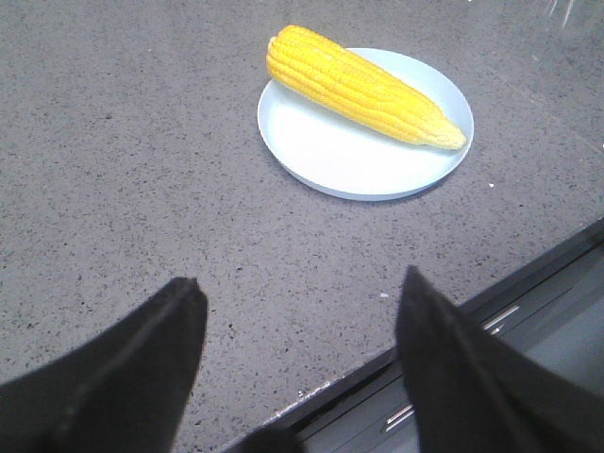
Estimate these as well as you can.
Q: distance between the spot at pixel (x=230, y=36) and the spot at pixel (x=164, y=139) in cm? 15.8
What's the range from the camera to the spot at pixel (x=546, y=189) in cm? 36.1
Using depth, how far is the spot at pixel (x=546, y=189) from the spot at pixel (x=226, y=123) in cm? 26.6
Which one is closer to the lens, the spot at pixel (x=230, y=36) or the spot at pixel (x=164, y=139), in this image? spot at pixel (x=164, y=139)
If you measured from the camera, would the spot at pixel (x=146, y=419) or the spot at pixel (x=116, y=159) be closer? spot at pixel (x=146, y=419)
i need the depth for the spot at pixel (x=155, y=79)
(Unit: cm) 44.3
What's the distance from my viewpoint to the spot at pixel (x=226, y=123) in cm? 40.6
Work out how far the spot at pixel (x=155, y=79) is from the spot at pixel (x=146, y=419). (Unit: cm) 40.4
